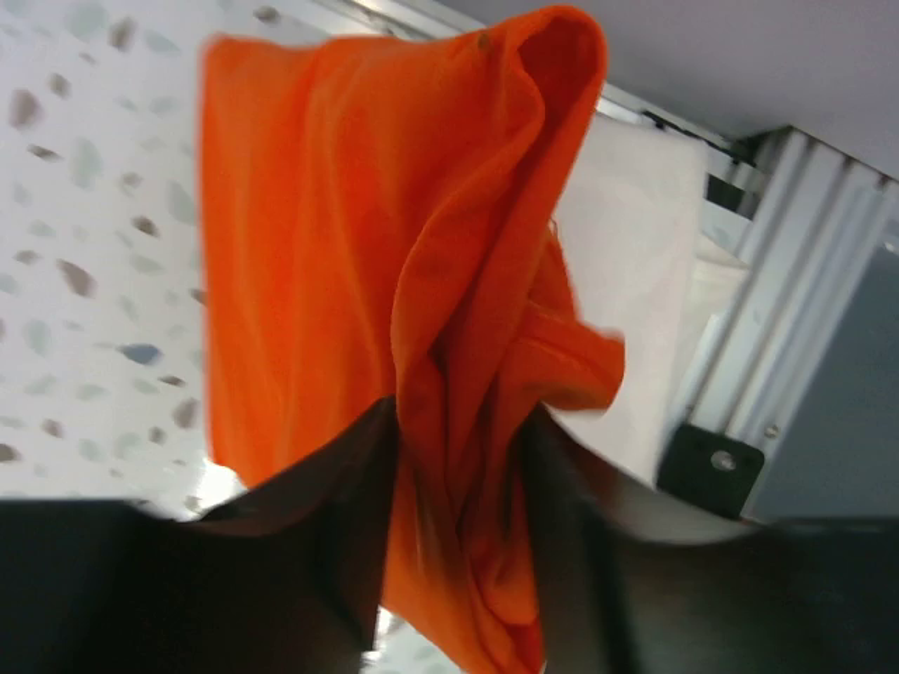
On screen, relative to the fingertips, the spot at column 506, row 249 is higher.
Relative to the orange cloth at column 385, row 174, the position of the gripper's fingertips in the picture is lower.
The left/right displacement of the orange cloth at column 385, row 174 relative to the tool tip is 1.8 cm left.
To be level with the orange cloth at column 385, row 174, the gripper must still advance 4.0 cm.
